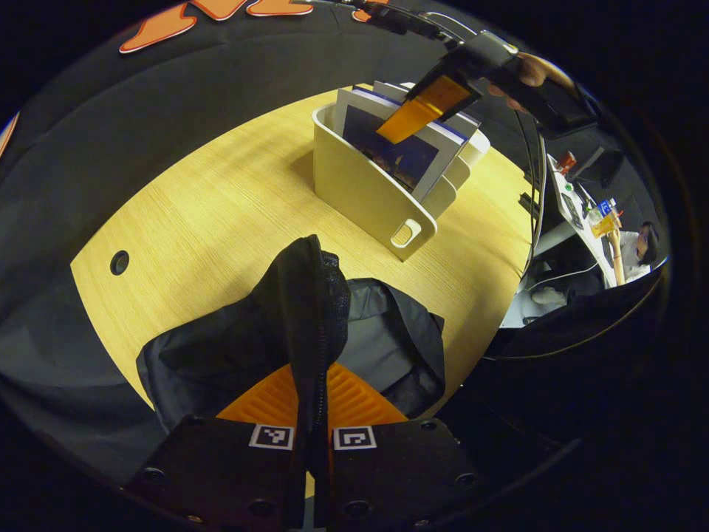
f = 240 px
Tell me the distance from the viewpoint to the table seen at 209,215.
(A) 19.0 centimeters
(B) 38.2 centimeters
B
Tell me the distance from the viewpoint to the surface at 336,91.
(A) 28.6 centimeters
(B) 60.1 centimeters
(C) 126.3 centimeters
B
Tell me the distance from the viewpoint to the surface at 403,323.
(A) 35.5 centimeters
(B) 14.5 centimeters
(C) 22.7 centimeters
A
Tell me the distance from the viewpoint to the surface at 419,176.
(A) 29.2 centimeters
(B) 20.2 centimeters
A
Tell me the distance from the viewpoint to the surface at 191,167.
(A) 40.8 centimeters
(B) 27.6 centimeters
A
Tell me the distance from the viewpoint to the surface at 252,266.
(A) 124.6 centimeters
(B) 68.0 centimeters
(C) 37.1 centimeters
C
